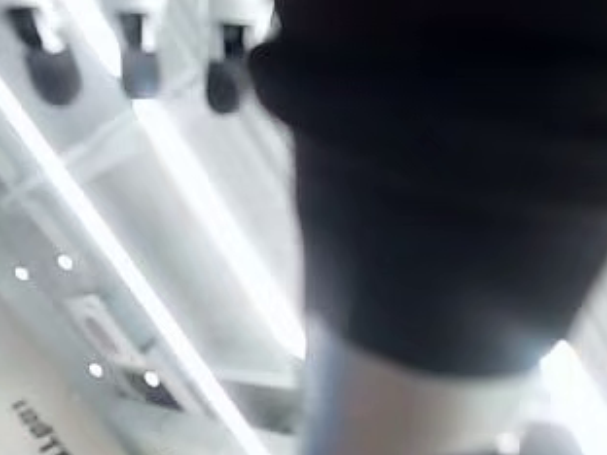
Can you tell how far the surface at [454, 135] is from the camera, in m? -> Looks like 0.054 m.
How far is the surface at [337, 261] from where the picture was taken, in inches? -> Roughly 2.5 in from the viewpoint.
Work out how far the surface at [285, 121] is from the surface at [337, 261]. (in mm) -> About 16 mm apart.
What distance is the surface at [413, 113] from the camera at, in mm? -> The depth is 55 mm.
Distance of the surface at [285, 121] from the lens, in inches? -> About 2.5 in from the camera.
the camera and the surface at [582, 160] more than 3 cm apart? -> yes
